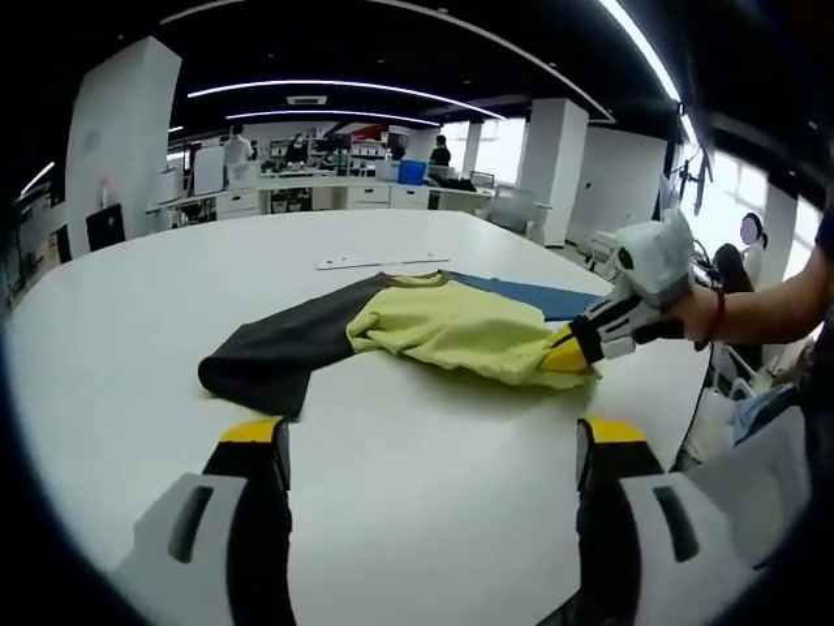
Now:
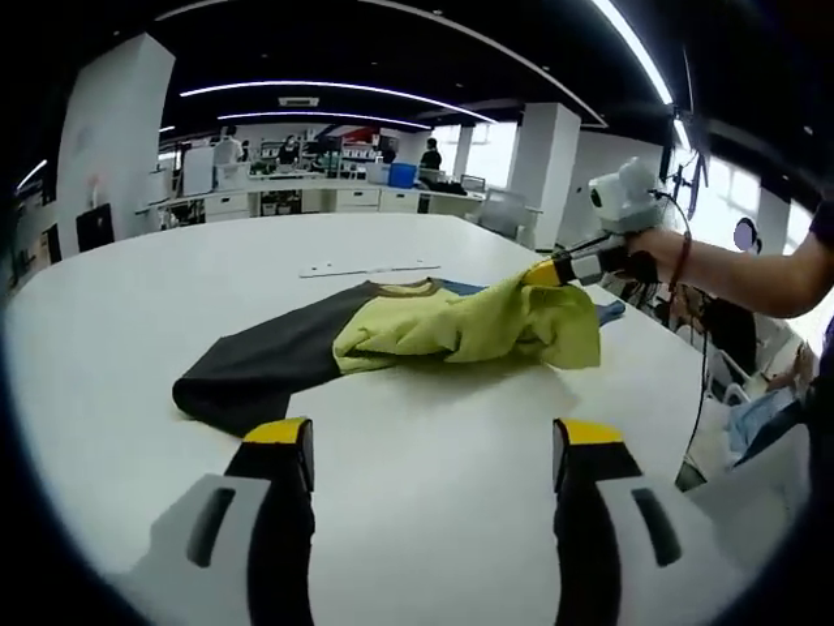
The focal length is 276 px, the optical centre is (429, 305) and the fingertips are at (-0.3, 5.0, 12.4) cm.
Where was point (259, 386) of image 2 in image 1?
[281, 365]
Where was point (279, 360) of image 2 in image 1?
[298, 343]
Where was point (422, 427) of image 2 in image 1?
[437, 414]
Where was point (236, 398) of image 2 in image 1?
[258, 376]
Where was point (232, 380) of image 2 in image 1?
[255, 359]
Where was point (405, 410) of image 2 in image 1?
[419, 394]
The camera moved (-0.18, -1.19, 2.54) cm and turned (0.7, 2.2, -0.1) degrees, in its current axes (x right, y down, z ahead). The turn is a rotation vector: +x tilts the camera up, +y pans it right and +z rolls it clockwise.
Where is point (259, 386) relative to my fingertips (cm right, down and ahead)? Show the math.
Match in image 1: (281, 365)
Lens distortion: too large to triangulate
Depth by eye ≈ 21.4 cm
Right of the camera ≈ -15.9 cm
Down from the camera ≈ 7.6 cm
Offset = (right, down, depth) - fingertips = (-15.9, 7.6, 21.4) - (-0.3, 5.0, 12.4) = (-15.6, 2.6, 9.0) cm
Between the fingers? no
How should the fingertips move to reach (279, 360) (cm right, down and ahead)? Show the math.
Match in image 1: (298, 343)
Lens distortion: too large to triangulate
Depth by eye ≈ 25.6 cm
Right of the camera ≈ -15.9 cm
Down from the camera ≈ 5.8 cm
Offset = (right, down, depth) - fingertips = (-15.9, 5.8, 25.6) - (-0.3, 5.0, 12.4) = (-15.6, 0.8, 13.2) cm
Between the fingers? no
